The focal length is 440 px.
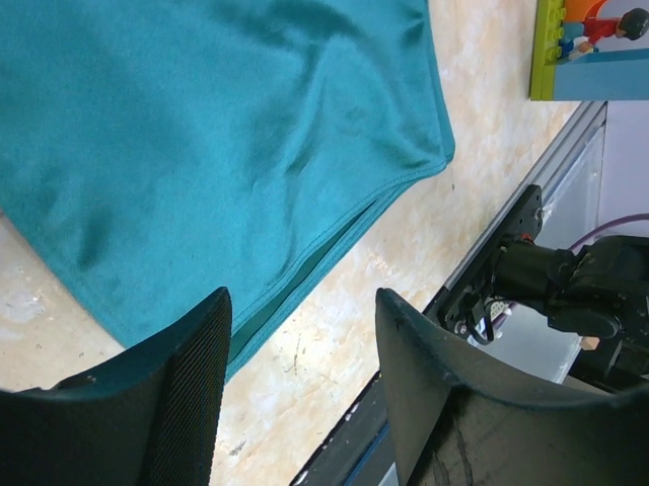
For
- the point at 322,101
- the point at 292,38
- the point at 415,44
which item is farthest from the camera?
the point at 415,44

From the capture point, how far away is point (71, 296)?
0.578 feet

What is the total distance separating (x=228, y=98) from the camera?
0.200m

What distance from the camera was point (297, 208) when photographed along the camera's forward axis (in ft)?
0.828

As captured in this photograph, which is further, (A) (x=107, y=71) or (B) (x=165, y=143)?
(B) (x=165, y=143)

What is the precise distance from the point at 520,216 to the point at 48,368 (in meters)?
0.444

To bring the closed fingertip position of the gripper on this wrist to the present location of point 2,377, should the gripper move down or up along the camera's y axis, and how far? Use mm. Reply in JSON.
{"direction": "down", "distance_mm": 34}

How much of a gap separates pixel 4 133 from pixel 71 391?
0.122 metres

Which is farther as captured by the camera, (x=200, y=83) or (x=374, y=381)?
(x=374, y=381)

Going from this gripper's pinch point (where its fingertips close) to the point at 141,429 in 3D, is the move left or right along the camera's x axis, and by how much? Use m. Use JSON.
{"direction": "left", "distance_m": 0.021}

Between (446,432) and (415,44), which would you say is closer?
(446,432)

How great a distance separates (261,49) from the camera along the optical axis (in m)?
0.205

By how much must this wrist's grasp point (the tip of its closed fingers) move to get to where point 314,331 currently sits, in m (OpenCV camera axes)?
(0.000, 0.041, 0.149)

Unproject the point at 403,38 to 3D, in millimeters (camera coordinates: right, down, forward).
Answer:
(49, -128, 275)

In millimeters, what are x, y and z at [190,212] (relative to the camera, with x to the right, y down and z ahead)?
(-64, -15, 204)

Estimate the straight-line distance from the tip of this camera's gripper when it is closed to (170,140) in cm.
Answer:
9.5

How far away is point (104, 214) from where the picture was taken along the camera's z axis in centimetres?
17.6

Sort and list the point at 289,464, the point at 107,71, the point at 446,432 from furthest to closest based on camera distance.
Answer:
the point at 289,464
the point at 107,71
the point at 446,432

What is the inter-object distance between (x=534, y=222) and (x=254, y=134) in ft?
1.320

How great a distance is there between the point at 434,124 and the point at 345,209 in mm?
96

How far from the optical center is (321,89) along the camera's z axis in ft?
0.788

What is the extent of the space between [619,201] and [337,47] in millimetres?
637

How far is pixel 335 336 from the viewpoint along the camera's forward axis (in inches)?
12.47

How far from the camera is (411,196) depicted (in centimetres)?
33.5

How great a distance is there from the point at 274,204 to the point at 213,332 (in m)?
0.133

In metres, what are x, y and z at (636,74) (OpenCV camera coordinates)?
(0.252, -0.137, 0.364)

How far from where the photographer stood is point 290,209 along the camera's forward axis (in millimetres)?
249
